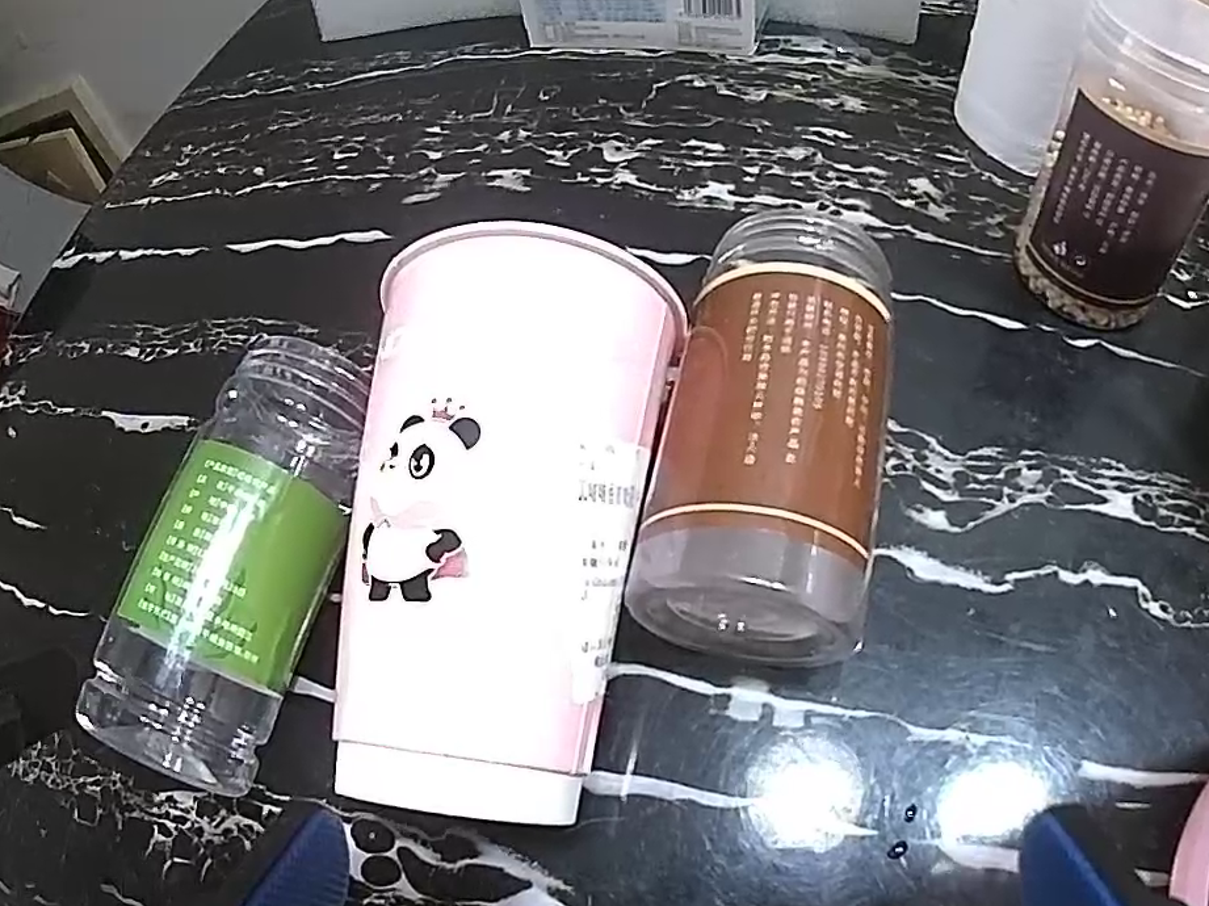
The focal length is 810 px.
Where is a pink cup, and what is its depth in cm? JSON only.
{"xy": [530, 345], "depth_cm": 17.9}
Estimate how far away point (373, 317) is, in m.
0.290
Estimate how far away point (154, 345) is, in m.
0.299
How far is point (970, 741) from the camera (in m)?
0.215
